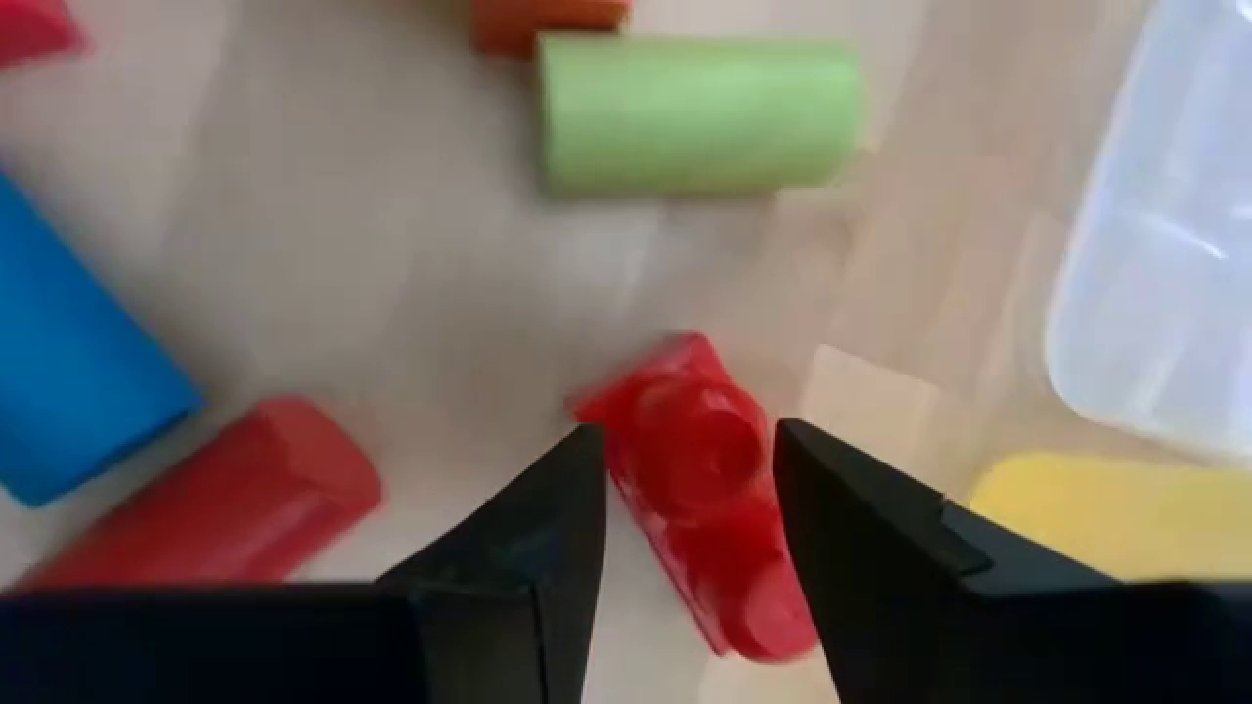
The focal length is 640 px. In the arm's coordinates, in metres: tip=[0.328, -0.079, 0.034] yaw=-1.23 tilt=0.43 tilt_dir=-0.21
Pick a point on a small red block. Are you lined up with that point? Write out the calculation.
Small red block: pixel (695, 480)
Where the gripper would land: (669, 450)
Error right in the image ≈ 0.004 m
Error up in the image ≈ -0.006 m
Image right, in the arm's axes = (cos(yaw), sin(yaw)) = (cos(-1.23), sin(-1.23)) = (0.334, -0.942)
Image up, in the arm's axes = (-sin(yaw), cos(yaw)) = (0.942, 0.334)
Move = error right · image right + error up · image up = 0.004 · (0.334, -0.942) + (-0.006) · (0.942, 0.334) = (-0.004, -0.006) m
Target = tip + move = (0.328, -0.079) + (-0.004, -0.006) = (0.324, -0.085) m
Distance to move = √((-0.004)² + (-0.006)²) = 0.007 m
Lined up (within 0.02 m)? 0.007 < 0.02, so yes
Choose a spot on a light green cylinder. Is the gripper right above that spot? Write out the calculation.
Light green cylinder: pixel (703, 114)
Where the gripper would land: (669, 450)
Error right in the image ≈ 0.005 m
Error up in the image ≈ 0.062 m
Image right, in the arm's axes = (cos(yaw), sin(yaw)) = (cos(-1.23), sin(-1.23)) = (0.334, -0.942)
Image up, in the arm's axes = (-sin(yaw), cos(yaw)) = (0.942, 0.334)
Move = error right · image right + error up · image up = 0.005 · (0.334, -0.942) + 0.062 · (0.942, 0.334) = (0.060, 0.016) m
Target = tip + move = (0.328, -0.079) + (0.060, 0.016) = (0.388, -0.063) m
Distance to move = √(0.060² + 0.016²) = 0.062 m
Lined up (within 0.02 m)? 0.062 ≥ 0.02, so no
